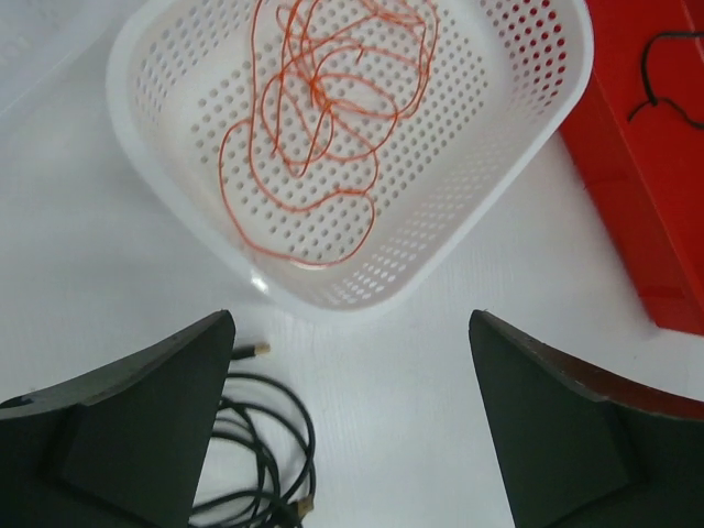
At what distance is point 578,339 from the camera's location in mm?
468

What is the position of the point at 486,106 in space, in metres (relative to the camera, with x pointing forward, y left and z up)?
(0.419, -0.129, 0.161)

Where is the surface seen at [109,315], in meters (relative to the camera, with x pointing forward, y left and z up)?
(0.314, 0.180, -0.033)

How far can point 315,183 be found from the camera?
36.1cm

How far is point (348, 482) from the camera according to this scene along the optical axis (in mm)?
379

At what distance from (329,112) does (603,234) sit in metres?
0.334

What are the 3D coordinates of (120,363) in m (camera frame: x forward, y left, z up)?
(0.095, 0.052, -0.021)

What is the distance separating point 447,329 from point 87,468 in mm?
368

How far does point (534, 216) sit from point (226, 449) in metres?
0.366

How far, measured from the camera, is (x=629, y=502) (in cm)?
6.6

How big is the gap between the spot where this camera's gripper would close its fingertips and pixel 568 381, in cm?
7.8

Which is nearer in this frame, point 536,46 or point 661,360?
point 536,46

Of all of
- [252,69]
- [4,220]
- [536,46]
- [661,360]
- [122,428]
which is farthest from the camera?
[661,360]

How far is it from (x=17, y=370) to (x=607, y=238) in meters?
0.561

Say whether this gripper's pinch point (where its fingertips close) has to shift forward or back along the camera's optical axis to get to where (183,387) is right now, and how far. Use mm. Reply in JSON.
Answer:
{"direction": "back", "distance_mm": 42}

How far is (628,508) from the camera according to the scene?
0.219 feet

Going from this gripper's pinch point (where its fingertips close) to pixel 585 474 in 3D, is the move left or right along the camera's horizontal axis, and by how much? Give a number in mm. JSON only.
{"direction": "right", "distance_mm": 42}

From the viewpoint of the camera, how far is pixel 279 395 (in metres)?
0.357

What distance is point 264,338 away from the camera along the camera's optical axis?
13.89 inches

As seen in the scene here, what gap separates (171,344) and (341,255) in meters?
0.265

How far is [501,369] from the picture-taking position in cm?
11.9

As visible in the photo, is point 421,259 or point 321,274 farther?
point 321,274

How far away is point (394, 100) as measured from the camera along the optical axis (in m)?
0.385

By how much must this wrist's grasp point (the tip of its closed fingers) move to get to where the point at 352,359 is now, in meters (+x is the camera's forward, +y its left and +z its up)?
(0.230, 0.000, -0.060)

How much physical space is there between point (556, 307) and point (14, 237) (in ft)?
1.581

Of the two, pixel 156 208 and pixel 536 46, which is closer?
pixel 156 208

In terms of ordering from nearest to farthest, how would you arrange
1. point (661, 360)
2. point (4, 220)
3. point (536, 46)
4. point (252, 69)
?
point (4, 220) → point (252, 69) → point (536, 46) → point (661, 360)
